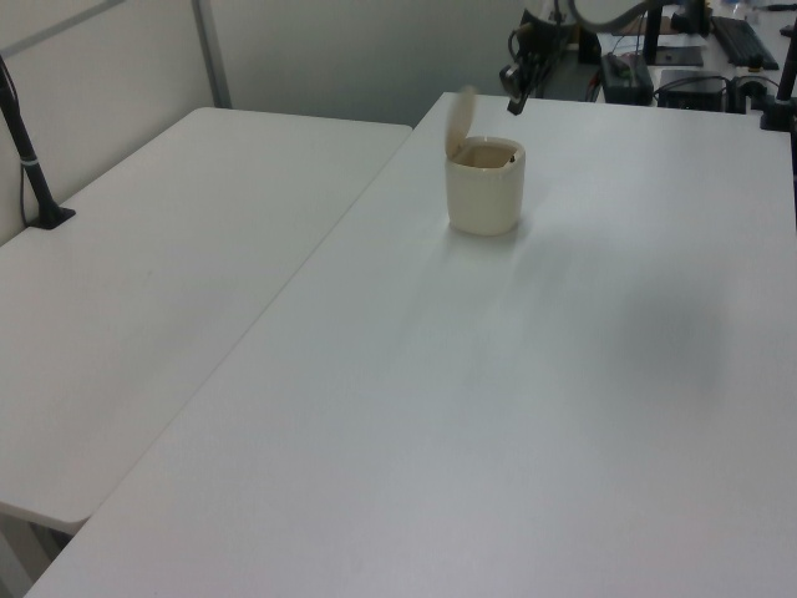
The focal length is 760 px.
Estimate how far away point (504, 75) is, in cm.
115.8
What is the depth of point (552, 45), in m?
1.123
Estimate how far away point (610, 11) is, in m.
0.943
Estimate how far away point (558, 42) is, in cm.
112.4
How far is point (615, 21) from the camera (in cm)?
95.4
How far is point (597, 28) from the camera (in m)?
0.973
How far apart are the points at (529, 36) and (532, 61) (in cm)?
4.6
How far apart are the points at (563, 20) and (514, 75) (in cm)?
11.1
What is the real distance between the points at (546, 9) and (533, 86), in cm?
15.7
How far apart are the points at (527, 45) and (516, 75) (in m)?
0.050
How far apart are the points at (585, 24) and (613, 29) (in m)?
0.035
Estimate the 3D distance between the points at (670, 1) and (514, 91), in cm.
30.6
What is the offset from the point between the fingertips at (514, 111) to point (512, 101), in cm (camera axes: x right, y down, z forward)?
-0.8, -1.0, -2.6
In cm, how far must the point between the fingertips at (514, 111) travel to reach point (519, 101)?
2.9
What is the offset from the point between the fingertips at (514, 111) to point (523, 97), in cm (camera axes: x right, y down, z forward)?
0.8, -1.3, -3.8
